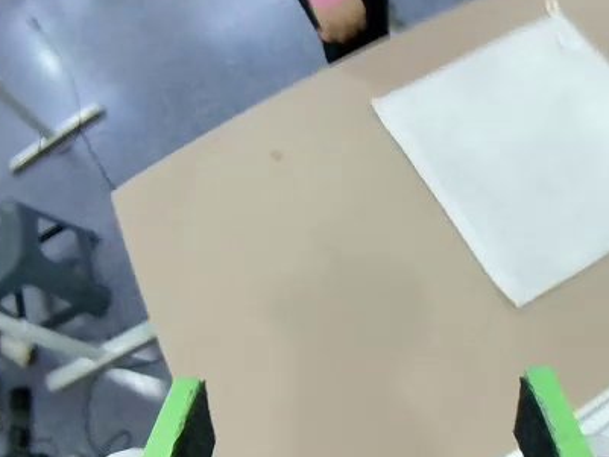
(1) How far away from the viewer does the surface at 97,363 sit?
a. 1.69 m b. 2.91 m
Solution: a.
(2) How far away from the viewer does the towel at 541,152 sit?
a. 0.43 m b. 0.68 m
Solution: b.
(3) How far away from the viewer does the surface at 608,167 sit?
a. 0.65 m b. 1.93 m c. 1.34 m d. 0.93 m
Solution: a.
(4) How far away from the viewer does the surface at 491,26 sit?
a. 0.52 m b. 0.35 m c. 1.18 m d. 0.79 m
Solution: d.
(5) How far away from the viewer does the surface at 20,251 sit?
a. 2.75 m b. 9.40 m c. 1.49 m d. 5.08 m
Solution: c.
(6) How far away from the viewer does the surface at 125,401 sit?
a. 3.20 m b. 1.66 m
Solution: b.
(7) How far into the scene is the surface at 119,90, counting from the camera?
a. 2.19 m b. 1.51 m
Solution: a.
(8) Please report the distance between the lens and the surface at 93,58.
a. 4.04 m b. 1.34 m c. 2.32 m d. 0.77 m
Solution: c.
